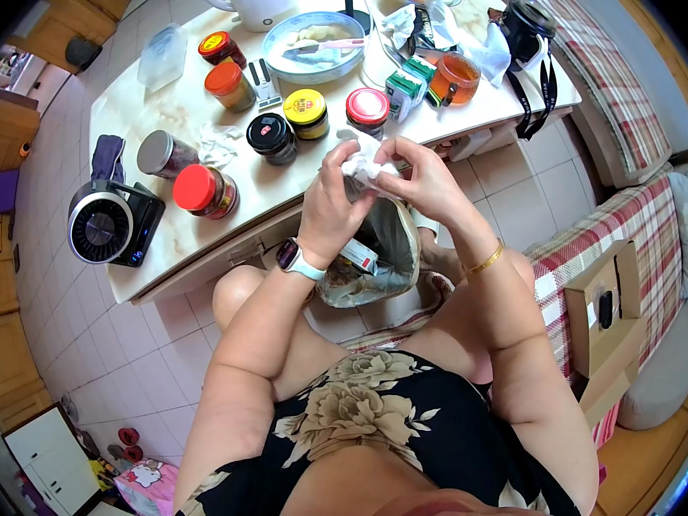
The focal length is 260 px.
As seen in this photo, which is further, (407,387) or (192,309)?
(192,309)

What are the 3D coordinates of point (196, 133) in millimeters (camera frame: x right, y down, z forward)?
(-311, -269, 452)

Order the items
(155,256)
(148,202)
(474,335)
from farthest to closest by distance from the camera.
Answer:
(155,256) → (148,202) → (474,335)

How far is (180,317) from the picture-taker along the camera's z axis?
896 millimetres

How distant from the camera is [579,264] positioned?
1.585 ft

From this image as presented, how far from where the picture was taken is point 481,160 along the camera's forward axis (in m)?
0.830

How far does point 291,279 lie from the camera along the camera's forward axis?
33.2 centimetres

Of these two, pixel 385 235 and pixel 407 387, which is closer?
pixel 407 387

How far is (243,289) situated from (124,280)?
1.216ft

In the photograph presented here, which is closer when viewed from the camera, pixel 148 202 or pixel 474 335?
pixel 474 335

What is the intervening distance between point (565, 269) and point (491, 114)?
41.3 cm

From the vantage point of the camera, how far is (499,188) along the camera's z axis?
0.842 meters

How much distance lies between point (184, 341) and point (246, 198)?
31.44 inches

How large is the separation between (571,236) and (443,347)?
1.782ft

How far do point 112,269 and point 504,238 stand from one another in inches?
48.35

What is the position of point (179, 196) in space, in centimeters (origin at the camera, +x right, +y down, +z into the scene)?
(-25.5, -9.9, 34.4)

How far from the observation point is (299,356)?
42.9cm

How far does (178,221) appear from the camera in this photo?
1.495ft

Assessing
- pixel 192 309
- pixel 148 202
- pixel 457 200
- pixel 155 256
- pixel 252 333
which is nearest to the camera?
pixel 457 200

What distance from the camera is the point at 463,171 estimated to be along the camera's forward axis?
833 mm

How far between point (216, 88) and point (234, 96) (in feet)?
0.182

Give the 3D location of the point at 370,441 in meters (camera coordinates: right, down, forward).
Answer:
(0.030, 0.195, 0.231)

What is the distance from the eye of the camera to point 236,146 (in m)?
0.447
